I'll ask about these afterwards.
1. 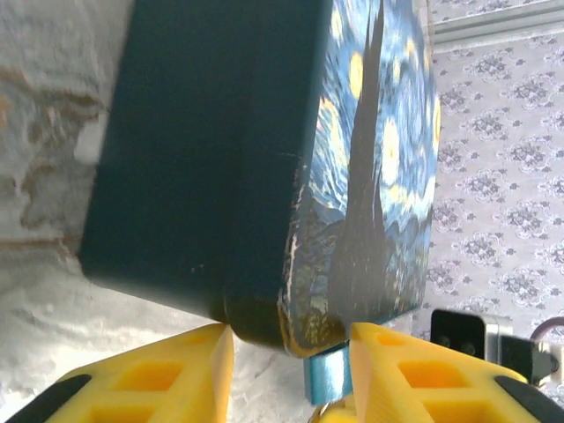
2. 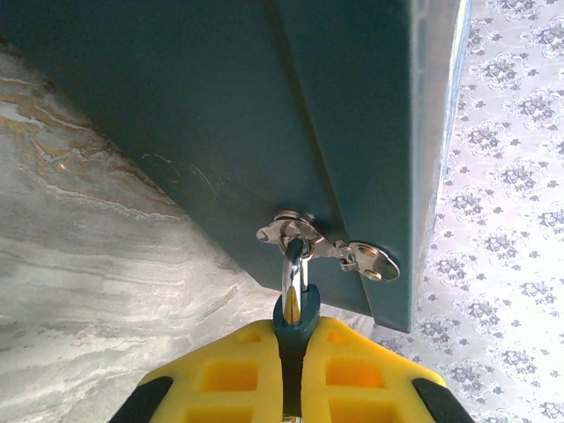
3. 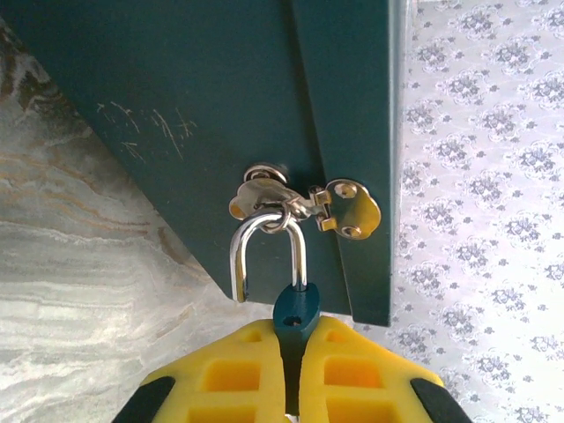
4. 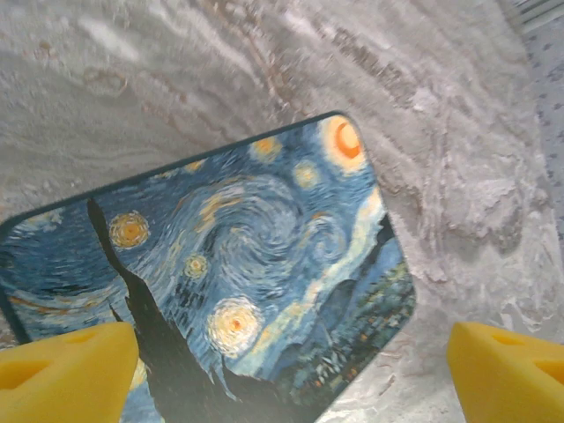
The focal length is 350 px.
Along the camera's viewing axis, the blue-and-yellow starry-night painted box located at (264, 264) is six inches out.
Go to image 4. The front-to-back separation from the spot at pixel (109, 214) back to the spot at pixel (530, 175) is seventeen inches.
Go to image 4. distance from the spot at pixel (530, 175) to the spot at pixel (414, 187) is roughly thirteen inches
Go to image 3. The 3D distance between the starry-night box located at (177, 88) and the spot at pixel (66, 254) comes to three inches.
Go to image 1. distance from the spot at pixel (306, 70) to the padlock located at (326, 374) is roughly five inches
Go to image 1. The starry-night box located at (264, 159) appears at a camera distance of three inches.
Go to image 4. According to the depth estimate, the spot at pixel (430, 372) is thirteen inches from the camera.
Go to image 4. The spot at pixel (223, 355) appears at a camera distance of five inches.
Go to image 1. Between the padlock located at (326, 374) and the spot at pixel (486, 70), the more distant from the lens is the spot at pixel (486, 70).
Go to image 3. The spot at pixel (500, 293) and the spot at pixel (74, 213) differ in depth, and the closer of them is the spot at pixel (74, 213).
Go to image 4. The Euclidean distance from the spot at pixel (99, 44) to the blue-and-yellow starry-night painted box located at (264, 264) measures six inches.
